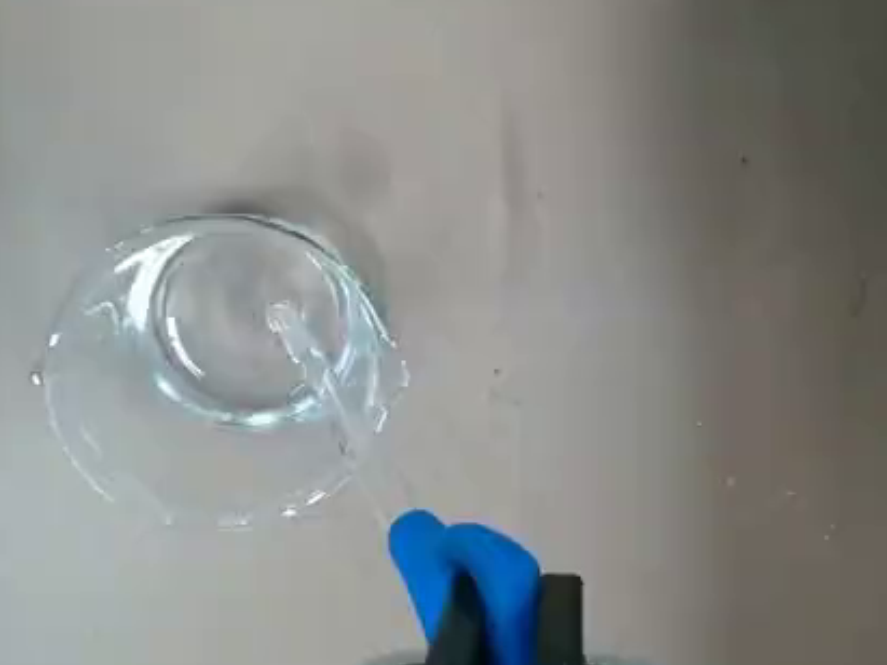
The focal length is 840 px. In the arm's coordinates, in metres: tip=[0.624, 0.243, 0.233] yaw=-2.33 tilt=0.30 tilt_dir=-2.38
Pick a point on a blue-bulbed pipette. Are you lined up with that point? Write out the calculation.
Blue-bulbed pipette: pixel (458, 560)
Where the gripper would land: (398, 381)
Offset right in the picture ≈ -0.011 m (measured in the arm's xy plane; from this camera angle, the point appears right of the landing spot)
Offset up in the picture ≈ 0.012 m (measured in the arm's xy plane; from this camera angle, the point appears below the landing spot)
Picture right, in the arm's axes = (cos(yaw), sin(yaw)) = (cos(-2.33), sin(-2.33)) = (-0.688, -0.725)
Picture up, in the arm's axes = (-sin(yaw), cos(yaw)) = (0.725, -0.688)
Move = offset right * picture right + offset up * picture up = -0.011 * (-0.688, -0.725) + 0.012 * (0.725, -0.688) = (0.016, 0.000) m
Target = tip + move = (0.624, 0.243) + (0.016, 0.000) = (0.640, 0.243) m
Distance to move = sqrt(0.016^2 + 0.000^2) = 0.016 m
Lined up (within 0.02 m)? 0.016 < 0.02, so yes
